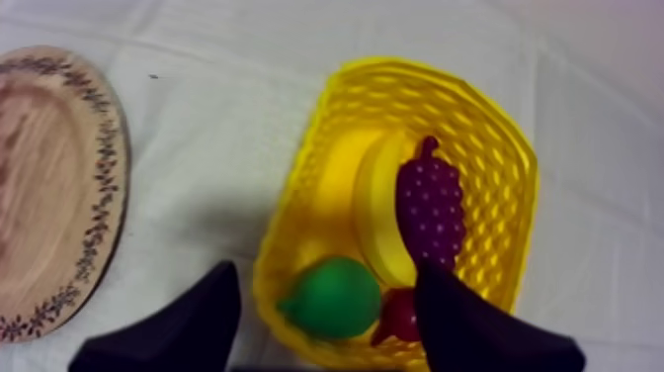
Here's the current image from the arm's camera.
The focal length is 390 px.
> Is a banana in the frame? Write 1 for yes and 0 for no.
1
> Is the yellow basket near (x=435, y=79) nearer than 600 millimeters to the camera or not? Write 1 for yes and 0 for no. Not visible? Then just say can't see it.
1
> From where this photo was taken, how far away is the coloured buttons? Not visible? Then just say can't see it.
can't see it
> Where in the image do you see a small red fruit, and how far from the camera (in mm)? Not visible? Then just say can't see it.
(x=400, y=316), 281 millimeters
